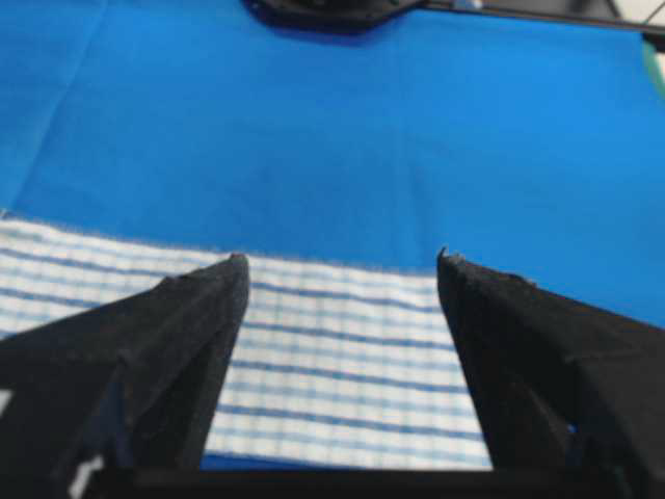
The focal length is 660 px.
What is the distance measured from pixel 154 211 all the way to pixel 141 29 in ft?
0.752

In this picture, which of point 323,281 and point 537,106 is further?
point 537,106

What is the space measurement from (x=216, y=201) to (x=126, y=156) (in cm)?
8.0

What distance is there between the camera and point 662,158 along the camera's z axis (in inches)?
21.43

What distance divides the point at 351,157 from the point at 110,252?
19.4 cm

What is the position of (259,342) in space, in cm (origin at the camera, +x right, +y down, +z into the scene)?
(-3.6, 5.7, 39.1)

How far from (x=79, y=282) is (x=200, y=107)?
190 mm

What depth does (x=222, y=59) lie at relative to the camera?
1.889ft

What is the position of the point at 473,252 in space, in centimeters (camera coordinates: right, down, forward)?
(10.6, 0.5, 45.7)

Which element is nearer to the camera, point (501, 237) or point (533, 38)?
point (501, 237)

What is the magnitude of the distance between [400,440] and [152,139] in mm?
288

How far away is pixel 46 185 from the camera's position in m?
0.457

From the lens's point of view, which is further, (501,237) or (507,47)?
(507,47)

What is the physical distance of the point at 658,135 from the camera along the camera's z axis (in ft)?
1.853

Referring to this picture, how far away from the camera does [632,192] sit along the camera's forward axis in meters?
0.513

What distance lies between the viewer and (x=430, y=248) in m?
0.454

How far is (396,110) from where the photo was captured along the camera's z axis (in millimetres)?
552

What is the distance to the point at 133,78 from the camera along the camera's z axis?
0.546m

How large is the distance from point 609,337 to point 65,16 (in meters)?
0.614

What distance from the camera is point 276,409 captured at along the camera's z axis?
0.363 m

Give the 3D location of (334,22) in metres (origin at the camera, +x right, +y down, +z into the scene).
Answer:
(0.012, -0.206, 0.612)
